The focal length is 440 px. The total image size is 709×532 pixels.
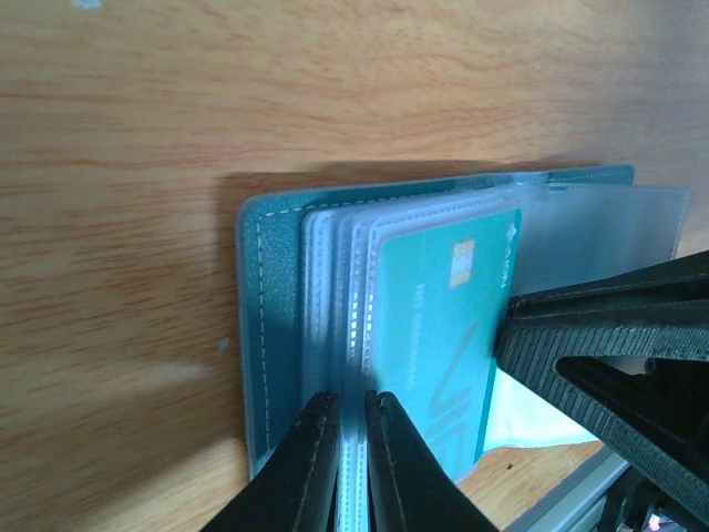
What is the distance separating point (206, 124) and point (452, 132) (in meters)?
0.062

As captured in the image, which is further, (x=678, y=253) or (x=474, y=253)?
(x=678, y=253)

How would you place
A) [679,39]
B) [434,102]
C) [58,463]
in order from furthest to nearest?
[679,39], [434,102], [58,463]

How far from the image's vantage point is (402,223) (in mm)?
87

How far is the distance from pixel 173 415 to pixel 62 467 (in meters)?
0.019

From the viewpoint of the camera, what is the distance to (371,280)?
3.34 inches

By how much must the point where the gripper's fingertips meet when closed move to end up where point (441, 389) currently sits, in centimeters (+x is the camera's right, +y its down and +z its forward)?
(2.3, -0.1, 1.7)

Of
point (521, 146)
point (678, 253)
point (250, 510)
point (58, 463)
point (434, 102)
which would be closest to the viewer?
point (250, 510)

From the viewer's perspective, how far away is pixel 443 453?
122 mm

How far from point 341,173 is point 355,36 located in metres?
0.027

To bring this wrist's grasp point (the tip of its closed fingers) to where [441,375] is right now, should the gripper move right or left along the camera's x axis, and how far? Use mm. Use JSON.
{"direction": "right", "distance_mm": 22}

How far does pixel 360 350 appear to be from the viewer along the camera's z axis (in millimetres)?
89

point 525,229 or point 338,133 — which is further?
point 525,229

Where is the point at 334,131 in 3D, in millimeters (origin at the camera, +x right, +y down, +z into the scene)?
(-3, -27, 89)

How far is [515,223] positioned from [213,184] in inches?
3.14

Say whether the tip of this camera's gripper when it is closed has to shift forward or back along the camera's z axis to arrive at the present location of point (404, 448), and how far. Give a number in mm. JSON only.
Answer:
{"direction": "back", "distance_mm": 28}

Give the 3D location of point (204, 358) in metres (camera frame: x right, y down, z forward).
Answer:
(-0.029, 0.019, 0.086)

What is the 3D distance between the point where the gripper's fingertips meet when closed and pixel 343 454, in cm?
0.9

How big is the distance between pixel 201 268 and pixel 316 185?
2.8 cm

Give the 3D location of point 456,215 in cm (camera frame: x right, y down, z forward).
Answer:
(2.4, -1.1, 9.9)

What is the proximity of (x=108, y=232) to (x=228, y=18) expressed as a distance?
4.0 centimetres

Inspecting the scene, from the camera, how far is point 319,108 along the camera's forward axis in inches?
3.35

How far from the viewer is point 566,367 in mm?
121

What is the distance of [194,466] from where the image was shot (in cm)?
9.2

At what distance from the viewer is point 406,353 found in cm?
9.8

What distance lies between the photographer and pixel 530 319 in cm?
12.1

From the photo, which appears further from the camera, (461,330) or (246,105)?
(461,330)
